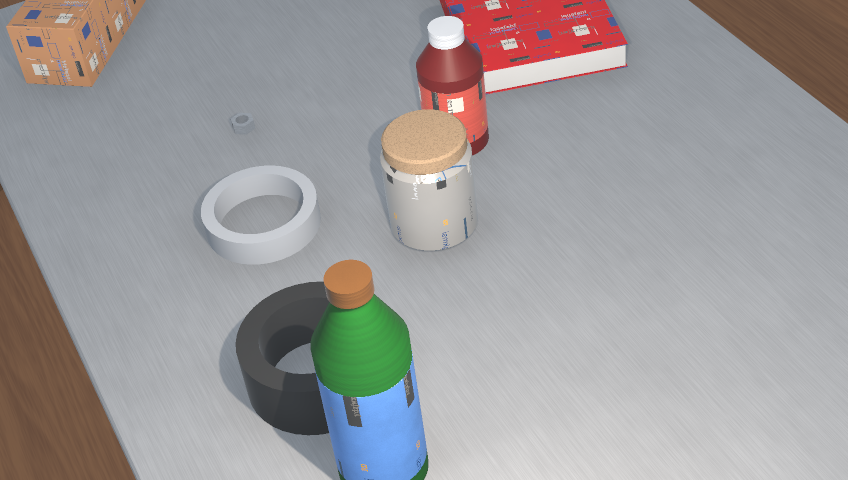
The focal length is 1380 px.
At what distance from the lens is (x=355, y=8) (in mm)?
1404

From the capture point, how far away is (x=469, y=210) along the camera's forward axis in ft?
3.662

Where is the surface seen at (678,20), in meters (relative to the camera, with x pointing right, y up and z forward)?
(0.246, 0.212, 1.334)

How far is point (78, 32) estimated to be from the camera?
4.304 feet

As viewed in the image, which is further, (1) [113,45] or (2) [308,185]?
(1) [113,45]

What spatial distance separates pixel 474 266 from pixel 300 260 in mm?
145

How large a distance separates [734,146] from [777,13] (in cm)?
150.8

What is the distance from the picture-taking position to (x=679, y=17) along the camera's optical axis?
4.389 ft

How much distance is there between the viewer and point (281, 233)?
112.9 centimetres

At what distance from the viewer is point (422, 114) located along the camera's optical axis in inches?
43.55

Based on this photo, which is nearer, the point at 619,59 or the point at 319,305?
the point at 319,305

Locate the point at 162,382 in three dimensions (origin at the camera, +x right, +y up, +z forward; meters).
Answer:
(-0.200, -0.109, 1.054)

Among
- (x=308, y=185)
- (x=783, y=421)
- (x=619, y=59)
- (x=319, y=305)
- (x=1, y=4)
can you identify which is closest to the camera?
(x=783, y=421)

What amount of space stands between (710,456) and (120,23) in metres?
0.767

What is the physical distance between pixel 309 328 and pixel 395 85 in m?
0.329

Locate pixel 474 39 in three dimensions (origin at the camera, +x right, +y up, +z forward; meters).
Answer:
(0.047, 0.189, 1.299)

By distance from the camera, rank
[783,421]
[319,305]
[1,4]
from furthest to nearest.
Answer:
1. [1,4]
2. [319,305]
3. [783,421]

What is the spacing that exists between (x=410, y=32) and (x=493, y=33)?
100mm

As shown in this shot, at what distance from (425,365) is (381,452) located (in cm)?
13.8

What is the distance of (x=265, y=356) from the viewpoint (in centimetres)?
103.2

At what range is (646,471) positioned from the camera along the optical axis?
0.950m

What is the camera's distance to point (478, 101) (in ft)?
3.885
